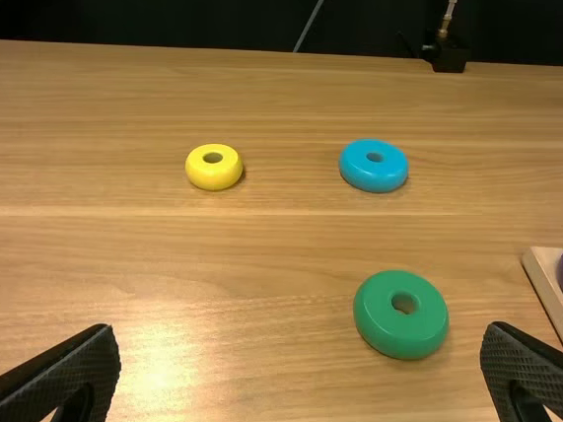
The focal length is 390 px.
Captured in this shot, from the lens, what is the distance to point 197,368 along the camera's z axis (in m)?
0.215

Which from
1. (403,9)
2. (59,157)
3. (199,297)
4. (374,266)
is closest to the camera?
(199,297)

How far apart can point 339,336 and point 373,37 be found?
0.518 m

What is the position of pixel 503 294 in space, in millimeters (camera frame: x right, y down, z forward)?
(155, 58, 261)

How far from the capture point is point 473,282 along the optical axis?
268 millimetres

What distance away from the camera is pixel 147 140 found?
0.383 meters

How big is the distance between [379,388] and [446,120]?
1.114 feet

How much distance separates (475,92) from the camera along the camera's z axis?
0.506 m

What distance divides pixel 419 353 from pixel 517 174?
25.0 centimetres

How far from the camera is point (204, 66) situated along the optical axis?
51.8 cm

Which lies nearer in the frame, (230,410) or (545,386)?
(545,386)

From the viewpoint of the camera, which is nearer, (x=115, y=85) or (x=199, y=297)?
(x=199, y=297)

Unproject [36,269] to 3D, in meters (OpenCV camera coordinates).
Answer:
(-0.163, 0.039, 0.262)

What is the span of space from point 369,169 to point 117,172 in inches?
8.65

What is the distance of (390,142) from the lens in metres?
0.401

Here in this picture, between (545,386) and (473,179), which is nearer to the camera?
(545,386)

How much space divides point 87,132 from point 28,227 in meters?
0.133

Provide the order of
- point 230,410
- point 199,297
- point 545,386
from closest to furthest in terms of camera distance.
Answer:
point 545,386 < point 230,410 < point 199,297

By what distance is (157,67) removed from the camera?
0.509m

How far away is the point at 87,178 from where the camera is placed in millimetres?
334

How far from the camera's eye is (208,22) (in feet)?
1.879

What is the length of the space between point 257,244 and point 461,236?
0.162 m

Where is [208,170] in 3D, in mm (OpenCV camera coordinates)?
(-60, -34, 320)
